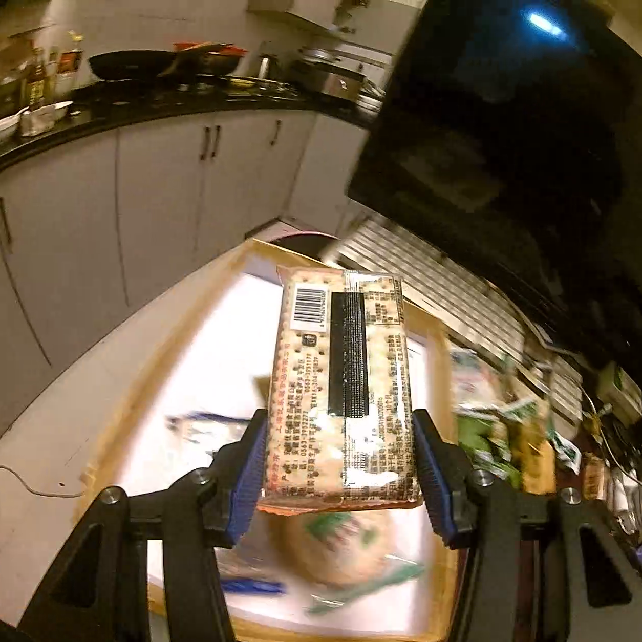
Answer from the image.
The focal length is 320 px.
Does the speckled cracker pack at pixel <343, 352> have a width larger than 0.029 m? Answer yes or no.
yes
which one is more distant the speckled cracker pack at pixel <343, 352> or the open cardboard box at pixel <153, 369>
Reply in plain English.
From the camera's viewpoint, the farther of the speckled cracker pack at pixel <343, 352> and the open cardboard box at pixel <153, 369> is the open cardboard box.
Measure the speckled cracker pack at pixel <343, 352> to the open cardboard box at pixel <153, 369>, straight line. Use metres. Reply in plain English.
Straight-line distance, the speckled cracker pack at pixel <343, 352> to the open cardboard box at pixel <153, 369>: 0.136 m.
